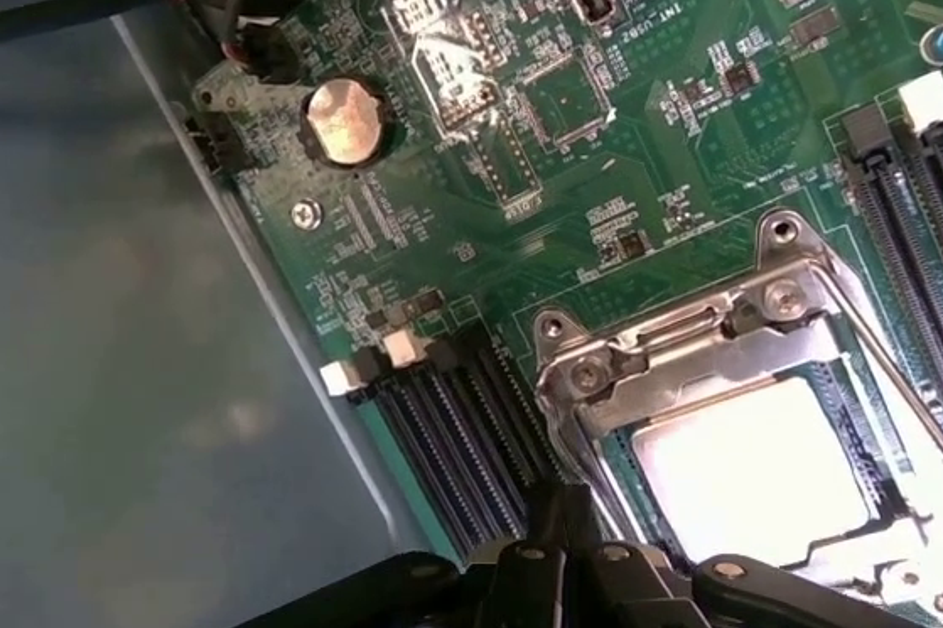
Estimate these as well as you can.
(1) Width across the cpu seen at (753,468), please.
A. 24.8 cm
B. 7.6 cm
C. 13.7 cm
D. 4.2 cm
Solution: D.
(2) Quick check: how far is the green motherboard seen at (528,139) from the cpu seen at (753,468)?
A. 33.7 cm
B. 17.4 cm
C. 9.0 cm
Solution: C.
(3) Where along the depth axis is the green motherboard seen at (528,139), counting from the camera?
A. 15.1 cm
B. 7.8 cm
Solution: A.
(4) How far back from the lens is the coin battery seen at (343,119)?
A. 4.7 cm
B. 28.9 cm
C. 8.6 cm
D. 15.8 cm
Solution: D.
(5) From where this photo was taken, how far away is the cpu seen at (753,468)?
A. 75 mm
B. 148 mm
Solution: B.
